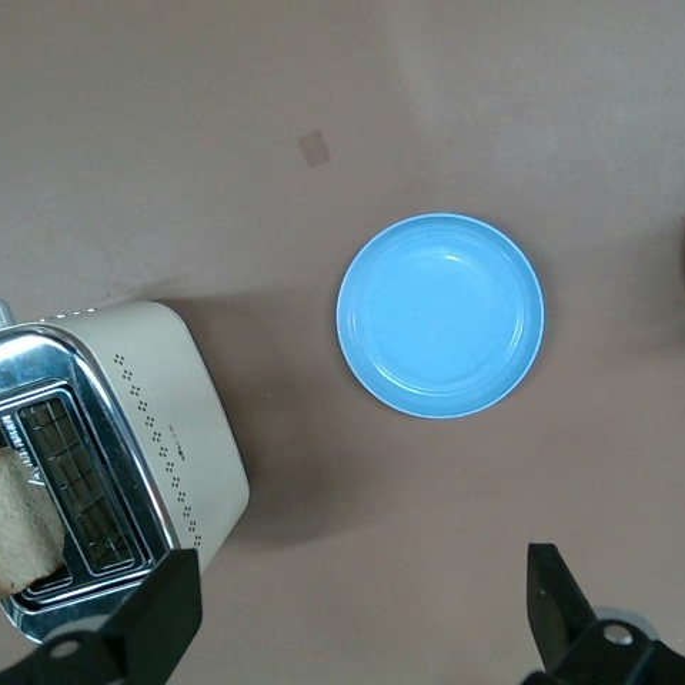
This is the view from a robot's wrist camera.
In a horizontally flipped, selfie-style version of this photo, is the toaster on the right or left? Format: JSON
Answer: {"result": "right"}
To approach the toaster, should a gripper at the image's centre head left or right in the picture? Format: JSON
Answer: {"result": "left"}
